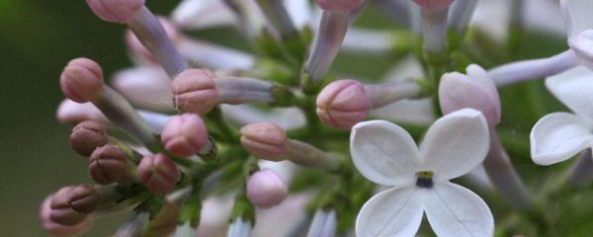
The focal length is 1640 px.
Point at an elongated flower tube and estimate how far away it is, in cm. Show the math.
Pixel: (220, 91)
Edge pixels: (173, 91), (290, 92)
Apparent size = √((290 - 173)² + (92 - 91)²) = 117 px
True size ≈ 1.2 cm
Depth = focal length · true size / apparent size = 1640 · 1.2 / 117 = 16.8 cm
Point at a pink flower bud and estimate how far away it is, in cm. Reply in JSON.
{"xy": [470, 93], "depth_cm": 16.9}
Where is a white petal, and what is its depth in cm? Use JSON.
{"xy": [456, 144], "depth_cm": 16.8}
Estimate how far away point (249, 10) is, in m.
0.214
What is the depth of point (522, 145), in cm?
20.2
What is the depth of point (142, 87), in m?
0.219
